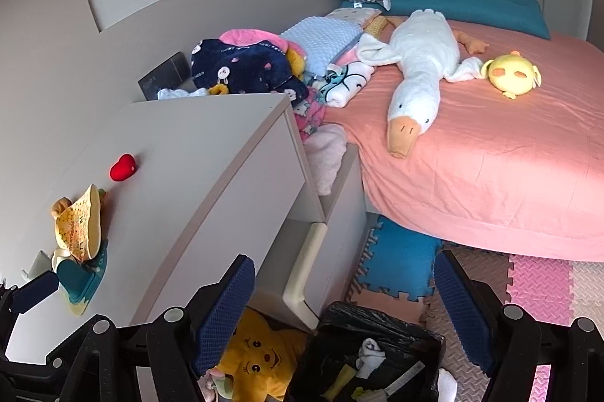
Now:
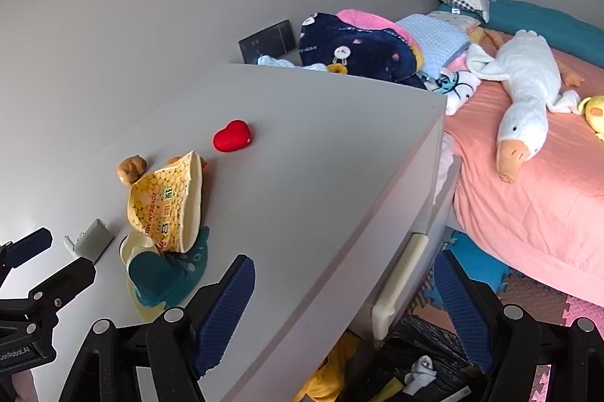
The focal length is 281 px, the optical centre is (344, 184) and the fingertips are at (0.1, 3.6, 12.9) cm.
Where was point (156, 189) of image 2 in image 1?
[74, 218]
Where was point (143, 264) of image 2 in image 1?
[66, 271]
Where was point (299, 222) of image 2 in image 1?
[159, 224]
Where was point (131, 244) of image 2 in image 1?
[56, 257]
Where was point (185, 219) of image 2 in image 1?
[89, 235]
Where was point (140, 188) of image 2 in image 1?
[62, 219]
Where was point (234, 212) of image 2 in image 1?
[124, 226]
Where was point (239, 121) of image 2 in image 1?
[127, 154]
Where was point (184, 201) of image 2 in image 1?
[88, 222]
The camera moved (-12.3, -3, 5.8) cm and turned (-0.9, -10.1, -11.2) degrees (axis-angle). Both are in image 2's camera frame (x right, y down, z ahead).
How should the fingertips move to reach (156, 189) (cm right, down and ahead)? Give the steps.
In image 1: (74, 218)
Lens distortion: too large to triangulate
Estimated depth ≈ 24.2 cm
Right of the camera ≈ -19.3 cm
Down from the camera ≈ 0.5 cm
Offset = (right, down, depth) − fingertips = (-19.3, 0.5, 24.2) − (0.1, 3.6, 12.9) = (-19.4, -3.1, 11.3) cm
If I closed now, would that point be between the fingertips? no
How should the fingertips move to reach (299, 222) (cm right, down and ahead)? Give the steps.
In image 1: (159, 224)
Lens distortion: too large to triangulate
Estimated depth ≈ 23.3 cm
Right of the camera = (x − centre x) × depth ÷ focal length = (299 − 344) × 23.3 ÷ 281 = -3.7 cm
Down from the camera = (y − centre y) × depth ÷ focal length = (222 − 184) × 23.3 ÷ 281 = 3.2 cm
Offset = (right, down, depth) − fingertips = (-3.7, 3.2, 23.3) − (0.1, 3.6, 12.9) = (-3.8, -0.4, 10.4) cm
If I closed now, would that point be between the fingertips? no
